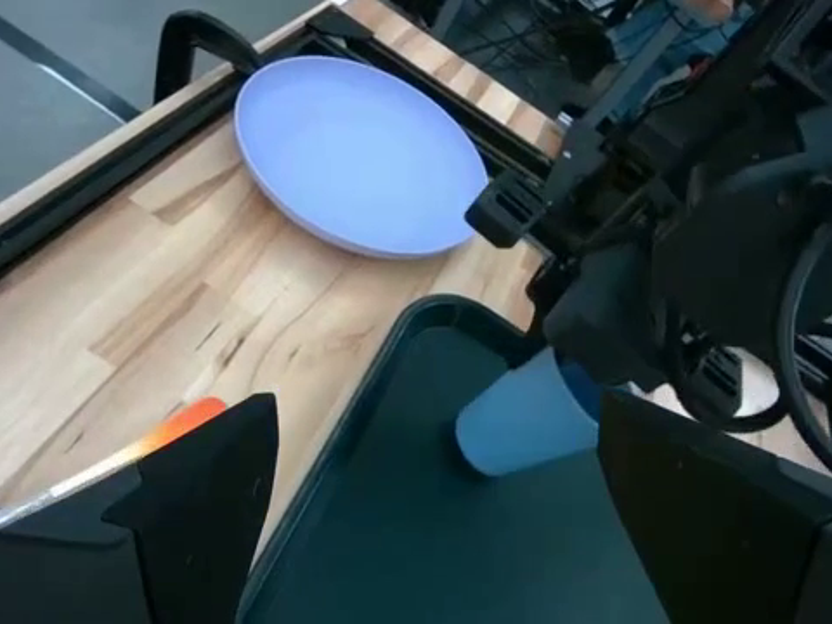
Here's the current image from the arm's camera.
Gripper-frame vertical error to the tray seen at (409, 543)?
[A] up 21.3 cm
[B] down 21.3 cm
B
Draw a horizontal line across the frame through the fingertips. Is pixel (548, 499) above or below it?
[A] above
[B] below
B
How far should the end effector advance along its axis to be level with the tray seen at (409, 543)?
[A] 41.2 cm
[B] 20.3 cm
B
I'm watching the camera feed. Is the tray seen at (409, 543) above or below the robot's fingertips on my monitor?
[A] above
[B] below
B
